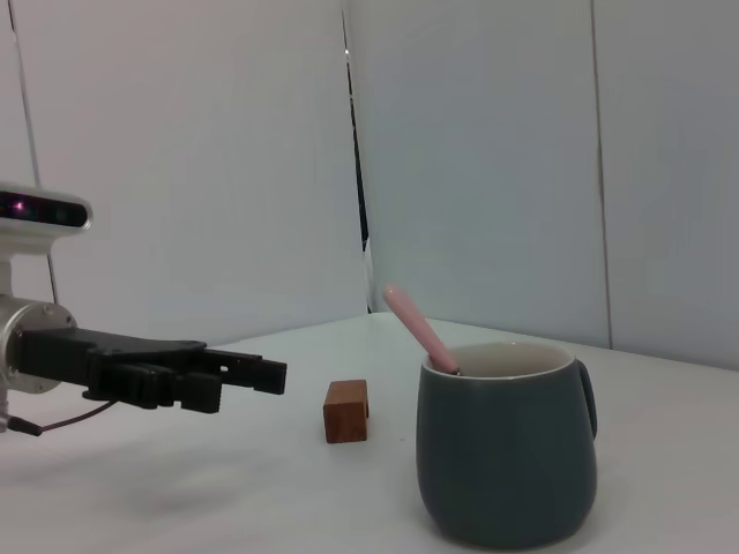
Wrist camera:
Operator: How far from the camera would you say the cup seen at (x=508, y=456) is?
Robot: It's 310mm away.
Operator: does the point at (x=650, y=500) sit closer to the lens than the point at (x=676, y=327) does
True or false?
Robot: true
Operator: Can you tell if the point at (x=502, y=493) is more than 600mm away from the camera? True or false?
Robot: false
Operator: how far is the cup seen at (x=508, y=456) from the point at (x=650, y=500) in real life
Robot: Around 121mm.
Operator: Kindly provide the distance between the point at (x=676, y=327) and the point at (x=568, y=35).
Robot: Around 294mm.
